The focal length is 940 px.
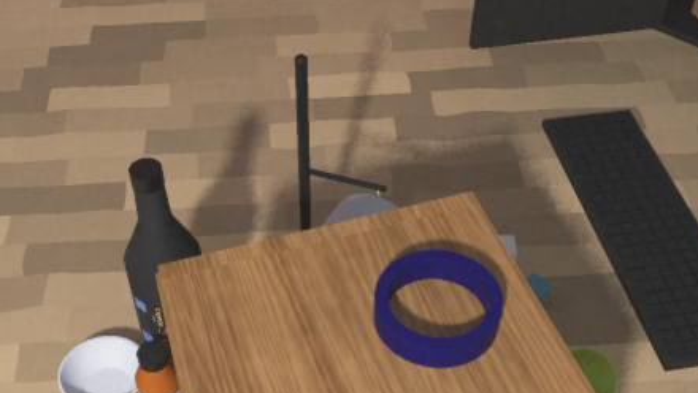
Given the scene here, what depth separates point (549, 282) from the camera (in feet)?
3.658

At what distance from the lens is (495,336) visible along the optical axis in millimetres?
692

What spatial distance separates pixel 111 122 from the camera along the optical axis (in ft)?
4.448

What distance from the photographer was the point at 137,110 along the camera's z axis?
137.7cm

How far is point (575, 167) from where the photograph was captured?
1.278 m

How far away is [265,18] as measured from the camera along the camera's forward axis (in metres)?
1.548

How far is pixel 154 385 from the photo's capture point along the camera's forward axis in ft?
2.998

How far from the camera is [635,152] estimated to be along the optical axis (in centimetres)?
129.8

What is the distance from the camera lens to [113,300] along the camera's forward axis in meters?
1.119
